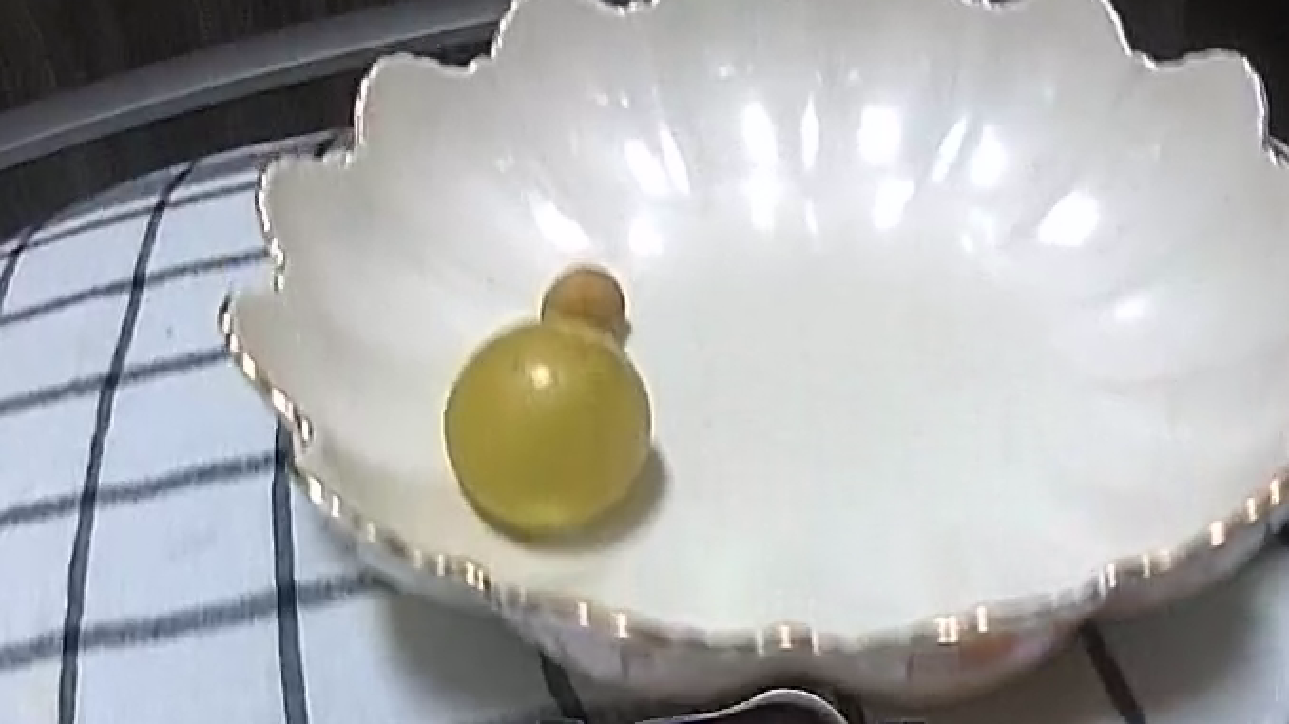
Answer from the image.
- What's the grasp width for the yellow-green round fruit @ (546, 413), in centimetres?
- Side to side, the width of the yellow-green round fruit @ (546, 413) is about 4.6 centimetres.
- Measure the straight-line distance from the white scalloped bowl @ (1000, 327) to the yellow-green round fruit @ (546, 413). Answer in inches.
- The white scalloped bowl @ (1000, 327) and the yellow-green round fruit @ (546, 413) are 5.7 inches apart.
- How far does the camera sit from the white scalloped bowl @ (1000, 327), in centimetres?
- Relative to the camera, the white scalloped bowl @ (1000, 327) sits at a depth of 33.0 centimetres.
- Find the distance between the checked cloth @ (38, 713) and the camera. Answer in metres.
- The estimated depth of the checked cloth @ (38, 713) from the camera is 0.248 metres.
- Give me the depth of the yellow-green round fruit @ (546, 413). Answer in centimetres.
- The yellow-green round fruit @ (546, 413) is at a depth of 25.3 centimetres.
